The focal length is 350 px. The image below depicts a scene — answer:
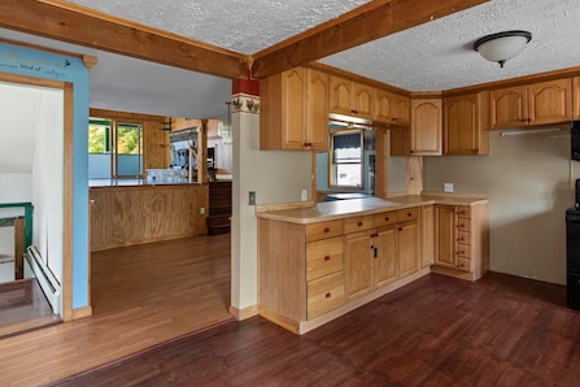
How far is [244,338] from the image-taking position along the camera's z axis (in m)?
2.81

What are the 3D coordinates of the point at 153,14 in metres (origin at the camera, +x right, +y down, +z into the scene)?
(-0.84, -1.11, 2.16)

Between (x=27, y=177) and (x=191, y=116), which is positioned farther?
(x=191, y=116)

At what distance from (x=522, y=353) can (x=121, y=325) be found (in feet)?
10.0

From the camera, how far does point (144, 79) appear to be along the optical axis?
3.81 m

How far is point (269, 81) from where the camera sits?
3029 millimetres

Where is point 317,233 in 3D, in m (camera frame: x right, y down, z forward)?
(0.22, 0.31, 2.84)

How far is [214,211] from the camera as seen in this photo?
695cm

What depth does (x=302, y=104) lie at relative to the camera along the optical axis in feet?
10.0

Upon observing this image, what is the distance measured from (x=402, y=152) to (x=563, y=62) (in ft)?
6.08

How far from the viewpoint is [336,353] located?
2.54m

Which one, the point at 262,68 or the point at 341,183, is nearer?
the point at 262,68

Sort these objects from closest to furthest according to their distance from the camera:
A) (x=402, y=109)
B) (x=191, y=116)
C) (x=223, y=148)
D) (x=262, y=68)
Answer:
(x=262, y=68)
(x=402, y=109)
(x=191, y=116)
(x=223, y=148)

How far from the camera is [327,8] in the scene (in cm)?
205

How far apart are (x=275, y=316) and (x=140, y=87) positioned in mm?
3007

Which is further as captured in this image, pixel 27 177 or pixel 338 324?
pixel 27 177

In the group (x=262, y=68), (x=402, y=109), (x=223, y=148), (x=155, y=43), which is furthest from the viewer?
(x=223, y=148)

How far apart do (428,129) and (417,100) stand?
1.26 feet

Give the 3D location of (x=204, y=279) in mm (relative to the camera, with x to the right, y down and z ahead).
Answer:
(-981, 984, 4195)

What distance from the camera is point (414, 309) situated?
3271mm

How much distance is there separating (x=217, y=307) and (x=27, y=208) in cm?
366

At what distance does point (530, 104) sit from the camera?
11.6 ft

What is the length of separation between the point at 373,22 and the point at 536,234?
11.0 ft
